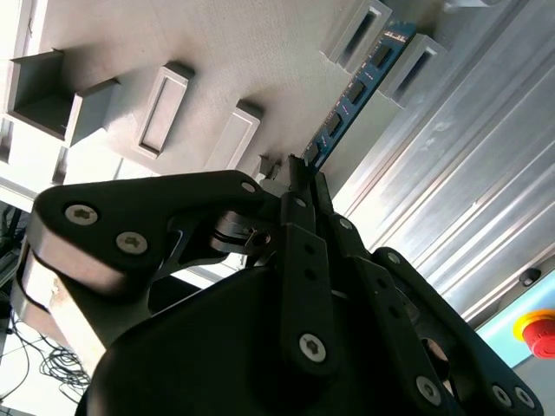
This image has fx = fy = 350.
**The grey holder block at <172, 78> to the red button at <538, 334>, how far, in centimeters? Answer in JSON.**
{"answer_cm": 30.9}

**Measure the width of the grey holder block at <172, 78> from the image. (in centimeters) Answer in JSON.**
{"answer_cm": 1.7}

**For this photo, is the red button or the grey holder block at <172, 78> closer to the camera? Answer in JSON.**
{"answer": "grey holder block"}

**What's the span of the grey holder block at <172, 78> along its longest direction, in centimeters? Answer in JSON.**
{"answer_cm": 6.1}

